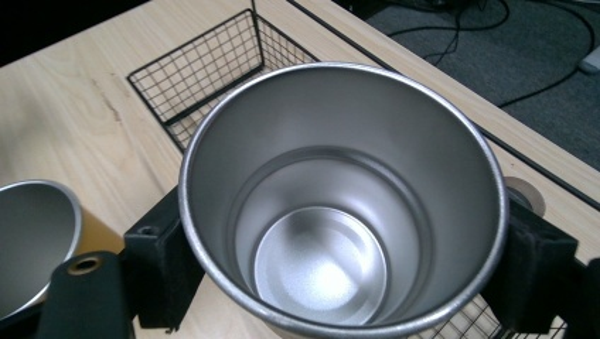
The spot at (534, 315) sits 6.5 centimeters from the camera.
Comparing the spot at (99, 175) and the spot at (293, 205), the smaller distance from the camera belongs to the spot at (293, 205).
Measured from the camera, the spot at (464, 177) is 8.0 centimeters away.
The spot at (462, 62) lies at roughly 126.0 centimeters from the camera.
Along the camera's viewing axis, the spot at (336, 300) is 10.6 centimeters out.
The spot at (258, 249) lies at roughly 11.9 centimeters from the camera.
